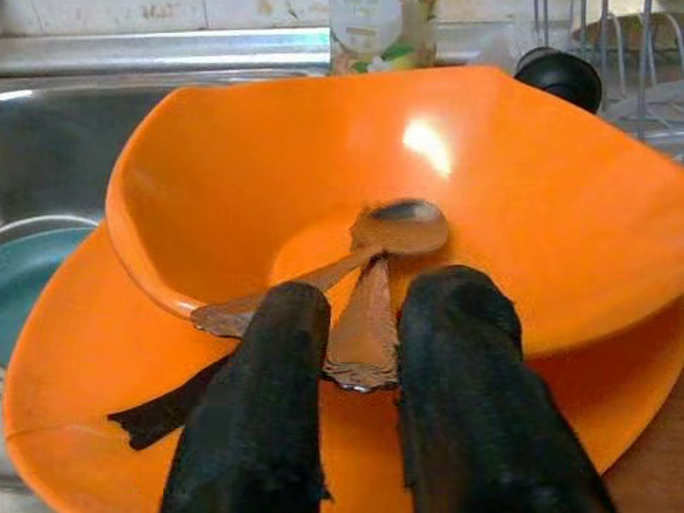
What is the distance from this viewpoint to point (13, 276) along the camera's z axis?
1.329 feet

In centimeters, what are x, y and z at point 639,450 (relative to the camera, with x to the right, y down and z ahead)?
(8.9, 5.8, 16.9)

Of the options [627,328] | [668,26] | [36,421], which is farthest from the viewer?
[668,26]

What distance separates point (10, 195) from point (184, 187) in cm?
40.8

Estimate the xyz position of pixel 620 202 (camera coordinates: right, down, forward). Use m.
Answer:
(0.093, -0.018, 0.189)

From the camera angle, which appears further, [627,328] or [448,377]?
[627,328]

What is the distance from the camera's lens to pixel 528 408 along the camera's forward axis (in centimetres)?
6.5

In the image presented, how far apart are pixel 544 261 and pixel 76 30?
0.557 m

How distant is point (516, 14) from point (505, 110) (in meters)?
0.297

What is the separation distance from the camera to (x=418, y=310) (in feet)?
0.289

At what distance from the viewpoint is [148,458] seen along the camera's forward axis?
155 mm

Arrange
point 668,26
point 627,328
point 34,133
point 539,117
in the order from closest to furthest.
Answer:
point 627,328 < point 539,117 < point 668,26 < point 34,133

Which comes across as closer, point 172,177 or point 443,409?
point 443,409

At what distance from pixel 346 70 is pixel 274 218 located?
0.219 metres

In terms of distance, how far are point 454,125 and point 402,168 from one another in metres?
0.031

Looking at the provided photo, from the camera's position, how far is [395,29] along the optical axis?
1.258 ft

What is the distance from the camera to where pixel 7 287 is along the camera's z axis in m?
0.402

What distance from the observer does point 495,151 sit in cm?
24.3

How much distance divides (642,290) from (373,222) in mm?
121

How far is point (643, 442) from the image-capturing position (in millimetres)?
171

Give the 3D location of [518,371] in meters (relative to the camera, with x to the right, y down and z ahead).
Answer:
(0.022, 0.015, 0.071)

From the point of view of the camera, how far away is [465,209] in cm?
24.3

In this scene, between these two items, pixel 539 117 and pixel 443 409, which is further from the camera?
pixel 539 117
